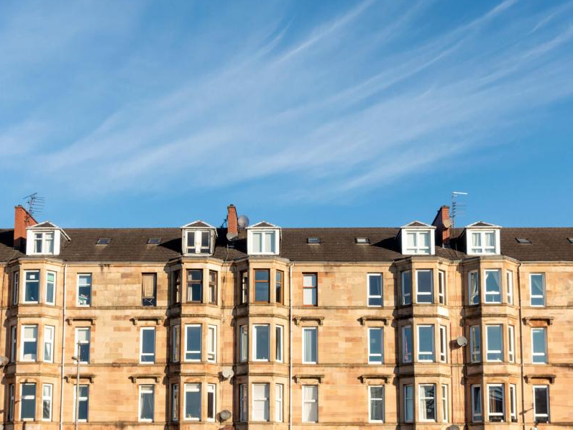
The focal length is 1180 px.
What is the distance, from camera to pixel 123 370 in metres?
70.6

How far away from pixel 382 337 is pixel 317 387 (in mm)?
4930

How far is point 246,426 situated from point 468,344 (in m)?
14.1

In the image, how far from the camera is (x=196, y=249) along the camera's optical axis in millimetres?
73629

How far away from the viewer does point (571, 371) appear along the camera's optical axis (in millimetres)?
70535

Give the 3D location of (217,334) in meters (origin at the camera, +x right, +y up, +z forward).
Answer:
(-4.17, -7.20, 71.36)

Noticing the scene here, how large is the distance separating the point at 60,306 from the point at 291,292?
14.1 metres

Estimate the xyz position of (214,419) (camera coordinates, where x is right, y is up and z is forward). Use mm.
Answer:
(-4253, -12098, 69820)

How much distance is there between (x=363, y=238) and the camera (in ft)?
250

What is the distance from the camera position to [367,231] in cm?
7696

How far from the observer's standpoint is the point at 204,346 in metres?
70.2

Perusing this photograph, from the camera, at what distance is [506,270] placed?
7146 centimetres

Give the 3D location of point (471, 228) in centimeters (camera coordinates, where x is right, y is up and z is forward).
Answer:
(1156, -83, 7373)

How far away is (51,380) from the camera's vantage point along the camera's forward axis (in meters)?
70.1

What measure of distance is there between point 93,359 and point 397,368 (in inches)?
717

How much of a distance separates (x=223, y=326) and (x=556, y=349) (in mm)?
20061

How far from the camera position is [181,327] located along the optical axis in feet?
232

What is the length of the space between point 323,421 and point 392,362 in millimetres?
5373
